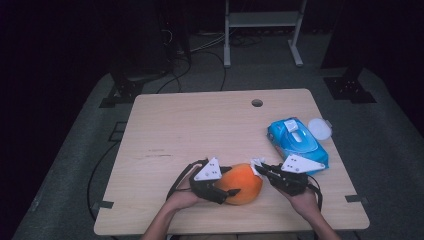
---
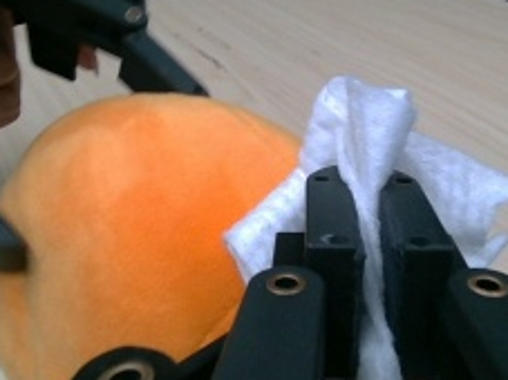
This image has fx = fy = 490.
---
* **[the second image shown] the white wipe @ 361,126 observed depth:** 0.096 m
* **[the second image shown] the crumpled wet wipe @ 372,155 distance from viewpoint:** 0.095 m
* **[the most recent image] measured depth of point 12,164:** 0.324 m
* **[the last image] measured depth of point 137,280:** 0.103 m
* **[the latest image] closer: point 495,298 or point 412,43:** Point 495,298
